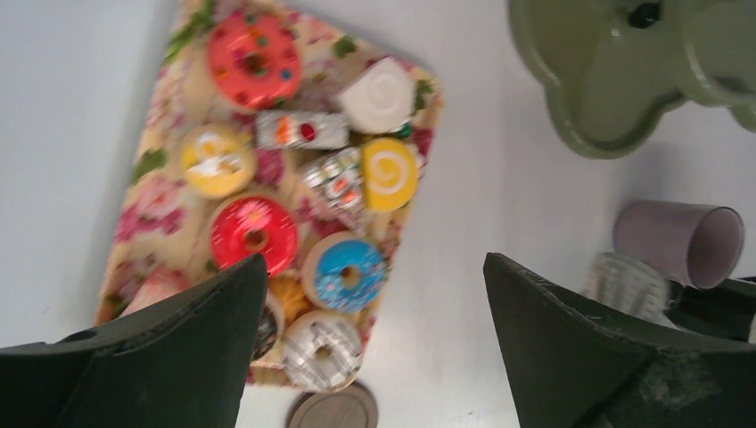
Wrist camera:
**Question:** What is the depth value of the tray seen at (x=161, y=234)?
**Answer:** Approximately 28.8cm

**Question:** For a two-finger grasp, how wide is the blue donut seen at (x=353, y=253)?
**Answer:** Approximately 5.9cm

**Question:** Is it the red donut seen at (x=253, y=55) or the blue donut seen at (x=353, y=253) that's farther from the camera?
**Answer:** The blue donut

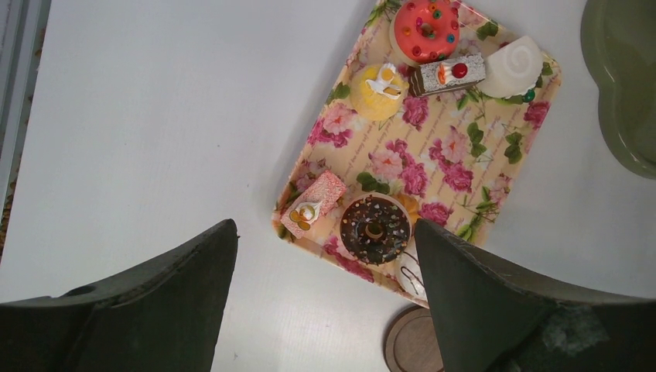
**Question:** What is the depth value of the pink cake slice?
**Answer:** Approximately 30.4cm

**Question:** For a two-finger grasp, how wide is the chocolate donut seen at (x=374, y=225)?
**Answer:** Approximately 6.4cm

